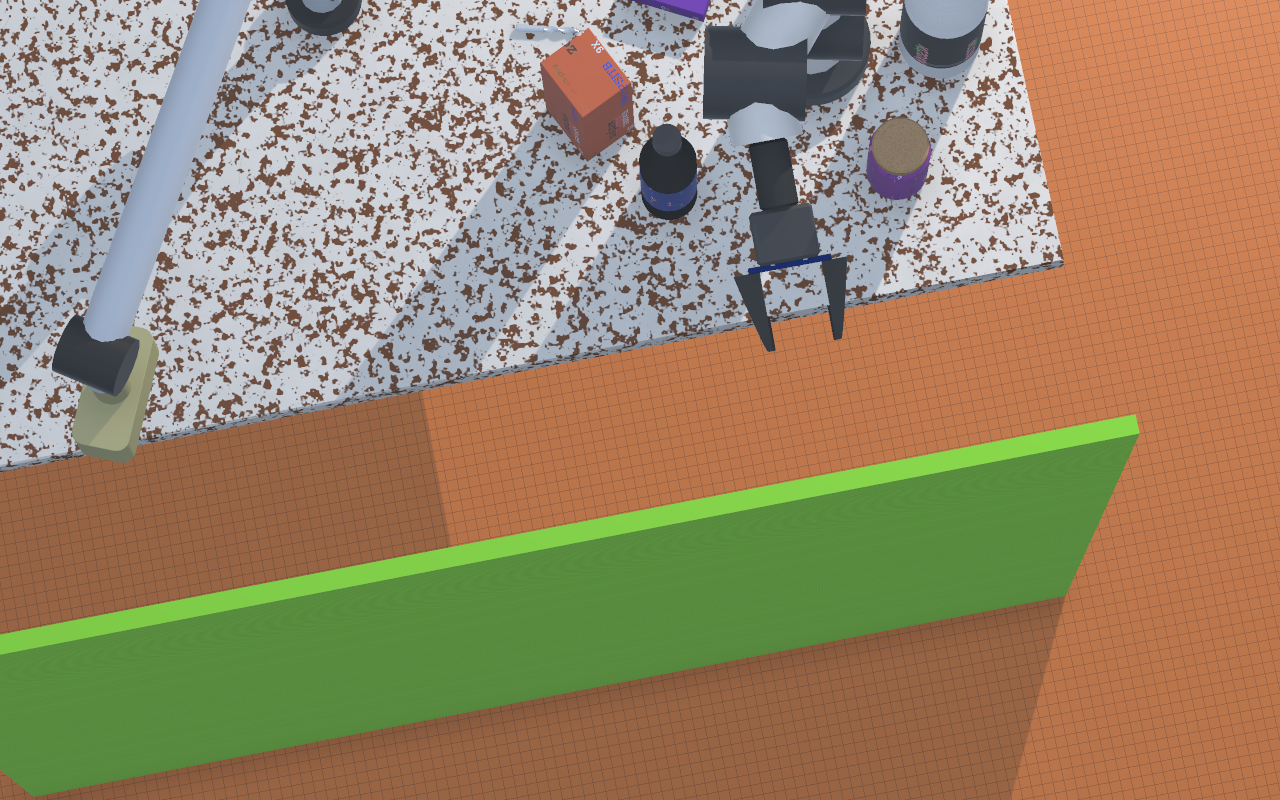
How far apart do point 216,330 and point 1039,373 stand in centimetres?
123.4

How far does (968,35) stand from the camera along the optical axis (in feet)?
16.081

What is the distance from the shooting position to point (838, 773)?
5.701m

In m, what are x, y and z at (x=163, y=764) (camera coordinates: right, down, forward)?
(-0.573, 0.438, 5.657)

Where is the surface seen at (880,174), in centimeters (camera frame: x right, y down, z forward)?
(25.2, -23.6, 493.2)

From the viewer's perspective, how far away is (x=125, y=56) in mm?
5062

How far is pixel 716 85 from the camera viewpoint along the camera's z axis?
4.805 metres

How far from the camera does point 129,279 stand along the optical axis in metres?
4.615

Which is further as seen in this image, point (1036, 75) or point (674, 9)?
point (1036, 75)

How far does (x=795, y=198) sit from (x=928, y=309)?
993mm

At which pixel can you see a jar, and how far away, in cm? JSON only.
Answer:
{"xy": [898, 158], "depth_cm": 490.9}

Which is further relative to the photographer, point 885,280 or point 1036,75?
point 1036,75

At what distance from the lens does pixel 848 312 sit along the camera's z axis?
19.078 feet

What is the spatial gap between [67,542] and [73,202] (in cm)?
84.3

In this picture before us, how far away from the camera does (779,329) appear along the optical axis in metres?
5.812

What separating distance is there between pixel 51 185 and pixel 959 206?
971mm

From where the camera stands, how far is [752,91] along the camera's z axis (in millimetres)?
4806
